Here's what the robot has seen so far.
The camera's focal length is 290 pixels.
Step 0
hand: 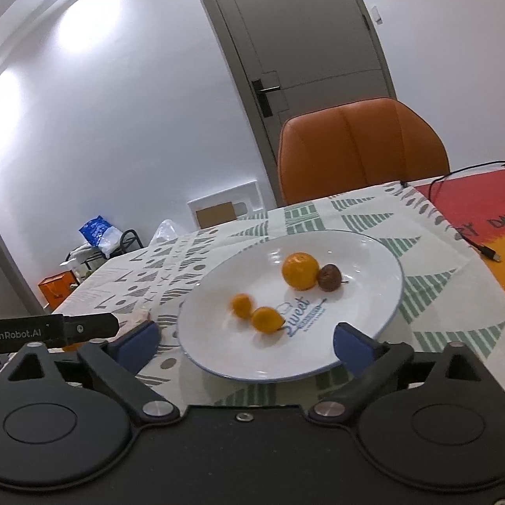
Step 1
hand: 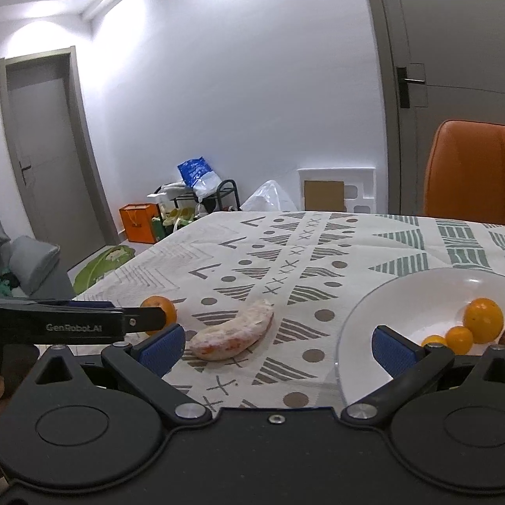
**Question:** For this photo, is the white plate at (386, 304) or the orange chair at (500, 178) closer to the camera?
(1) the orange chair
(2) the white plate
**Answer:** 2

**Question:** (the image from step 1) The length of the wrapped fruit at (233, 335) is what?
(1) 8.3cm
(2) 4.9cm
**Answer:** 1

